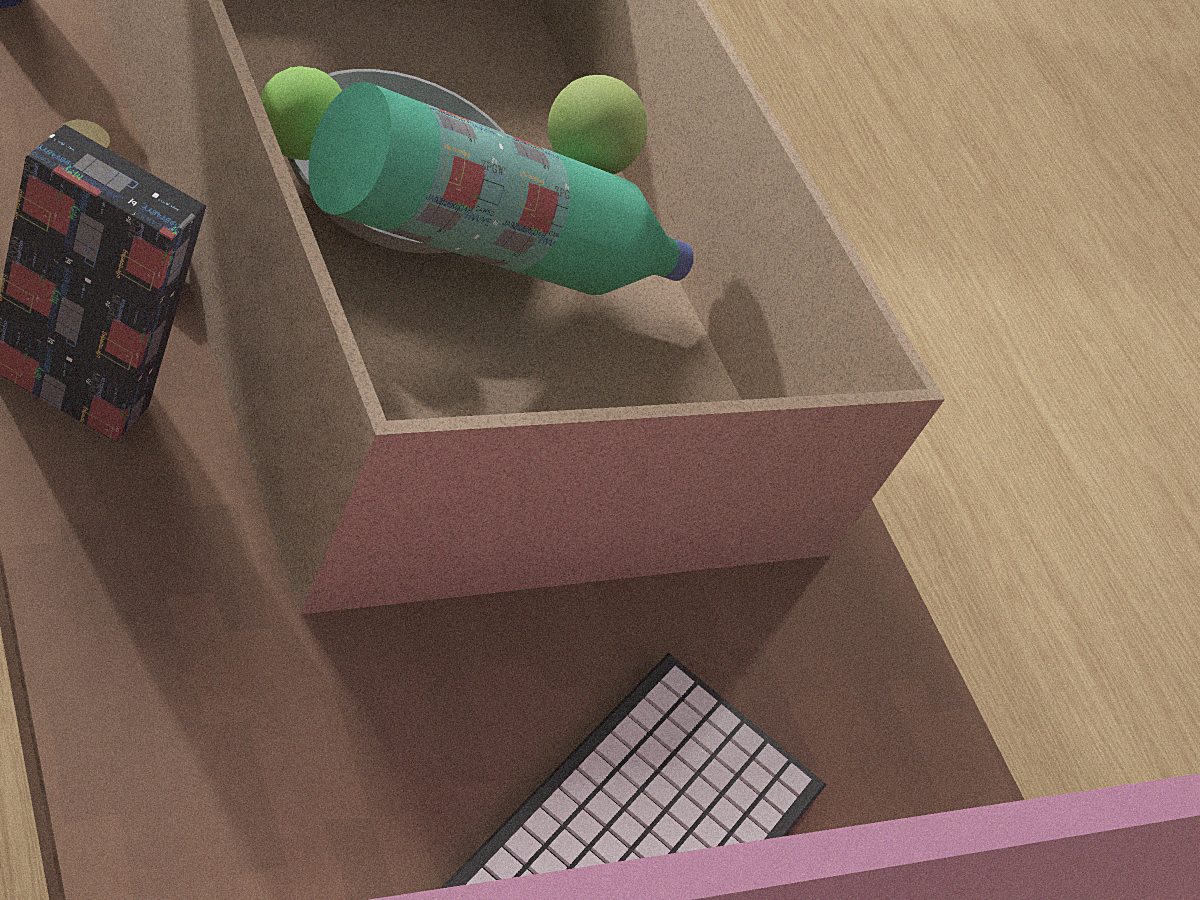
Camera distance of the surface at (673, 706)? Tell me briefly.
Somewhere near 118 cm.
Between the surface at (1131, 545) and the box at (93, 280), how far is it? Tell me briefly.
Best guess: 180 cm.
What distance separates the bottle at (485, 194) from the surface at (593, 303)? Tell me briefly.
roughly 20 cm
Can you tell how far the box at (93, 280) is from the camera? Tell me briefly.
Estimated at 110 cm.
how far away is the surface at (393, 758) from the camera in this shot
Tell me briefly.
110 cm from the camera.
Any idea how far the surface at (673, 706) is from the surface at (1169, 375)? Tell me briefly.
Approximately 188 cm.
Let me know the depth of the bottle at (485, 194). Tell me briefly.
124 cm or so.
